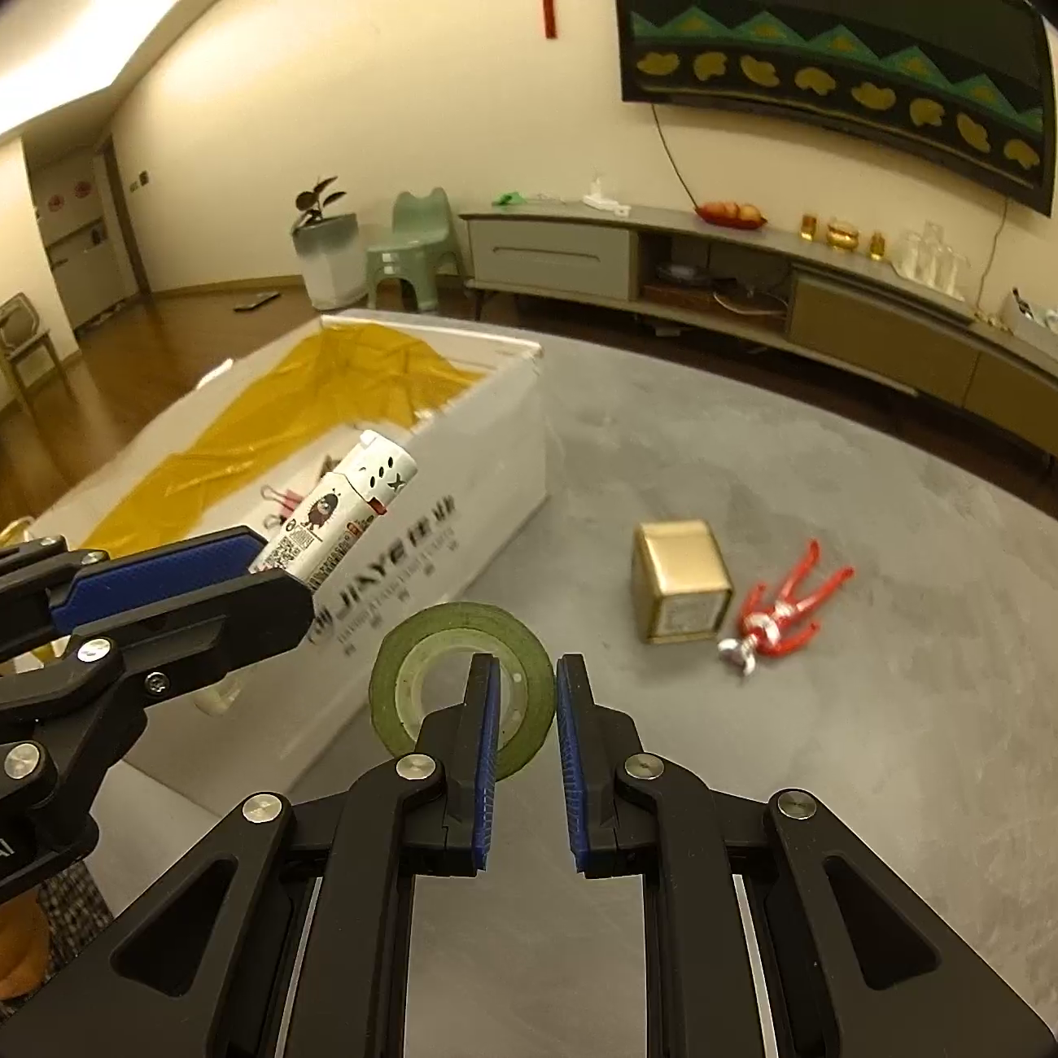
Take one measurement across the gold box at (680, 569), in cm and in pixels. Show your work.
True size ≈ 6.8 cm
Endpoints: (678, 522), (684, 640)
Apparent size = √((684 − 678)² + (640 − 522)²) = 118 px
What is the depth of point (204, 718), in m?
0.17
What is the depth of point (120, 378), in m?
2.12
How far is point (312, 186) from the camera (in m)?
2.04
